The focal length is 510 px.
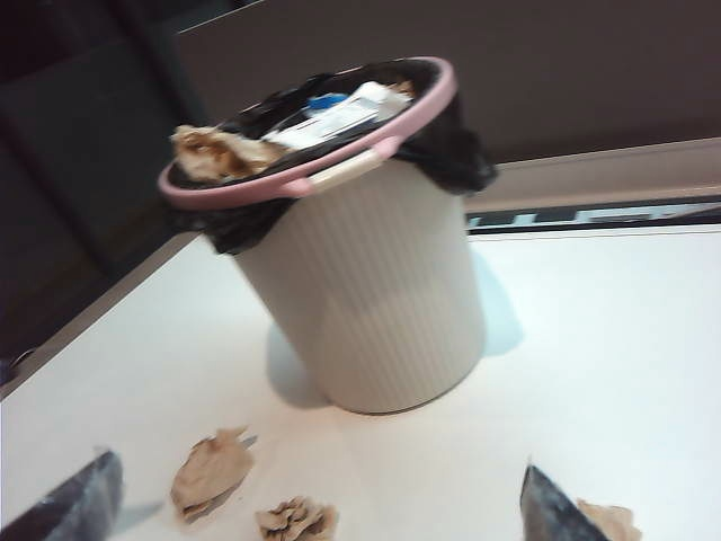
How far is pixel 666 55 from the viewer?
58.0 centimetres

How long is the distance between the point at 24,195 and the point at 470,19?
2835 mm

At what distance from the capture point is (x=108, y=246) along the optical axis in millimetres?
3098

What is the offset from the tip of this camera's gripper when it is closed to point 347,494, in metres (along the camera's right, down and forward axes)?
(-0.007, 0.147, 0.325)

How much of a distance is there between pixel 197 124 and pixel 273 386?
3.372 m

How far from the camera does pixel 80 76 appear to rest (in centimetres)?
291.4

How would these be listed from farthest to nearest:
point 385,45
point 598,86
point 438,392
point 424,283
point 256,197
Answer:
point 385,45 → point 598,86 → point 438,392 → point 424,283 → point 256,197

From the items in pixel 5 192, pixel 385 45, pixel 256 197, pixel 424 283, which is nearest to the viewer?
pixel 256 197

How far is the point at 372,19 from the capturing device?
27.36 inches

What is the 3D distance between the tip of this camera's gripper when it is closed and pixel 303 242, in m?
0.264

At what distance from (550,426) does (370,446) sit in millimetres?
153

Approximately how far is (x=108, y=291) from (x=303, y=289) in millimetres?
2985

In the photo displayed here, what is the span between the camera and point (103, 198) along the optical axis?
3062 mm

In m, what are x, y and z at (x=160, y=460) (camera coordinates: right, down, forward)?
(-0.213, 0.198, 0.531)

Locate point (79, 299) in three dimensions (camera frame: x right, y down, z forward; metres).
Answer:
(-1.638, 0.173, 2.935)

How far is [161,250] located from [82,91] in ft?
3.286

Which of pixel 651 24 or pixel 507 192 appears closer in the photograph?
pixel 651 24

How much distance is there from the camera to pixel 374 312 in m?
0.400

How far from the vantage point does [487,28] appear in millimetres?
640

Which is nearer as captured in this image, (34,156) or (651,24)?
(651,24)

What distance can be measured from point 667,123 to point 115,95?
126.93 inches

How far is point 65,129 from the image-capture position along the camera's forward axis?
9.402ft

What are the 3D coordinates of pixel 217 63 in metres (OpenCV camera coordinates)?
(-0.246, -0.338, 0.849)

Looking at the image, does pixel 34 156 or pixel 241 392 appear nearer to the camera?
pixel 241 392

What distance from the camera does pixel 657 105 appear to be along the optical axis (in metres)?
0.614

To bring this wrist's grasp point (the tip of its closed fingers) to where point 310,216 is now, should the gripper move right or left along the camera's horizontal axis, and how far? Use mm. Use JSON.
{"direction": "left", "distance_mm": 29}

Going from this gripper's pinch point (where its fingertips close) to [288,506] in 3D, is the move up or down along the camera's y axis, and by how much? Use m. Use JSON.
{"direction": "down", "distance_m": 0.144}
